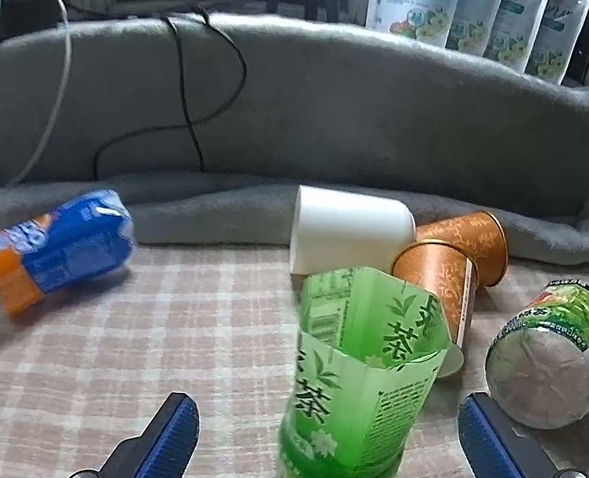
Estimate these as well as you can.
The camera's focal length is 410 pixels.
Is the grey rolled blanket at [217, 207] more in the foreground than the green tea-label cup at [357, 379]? no
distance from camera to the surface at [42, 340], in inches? 10.0 inches, roughly.
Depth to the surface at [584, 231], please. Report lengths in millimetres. That's 415 millimetres.
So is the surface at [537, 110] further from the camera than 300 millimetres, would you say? yes
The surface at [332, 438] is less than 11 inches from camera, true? yes
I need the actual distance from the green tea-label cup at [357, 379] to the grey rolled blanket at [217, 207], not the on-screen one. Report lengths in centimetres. Around 25.6 centimetres, point to point.
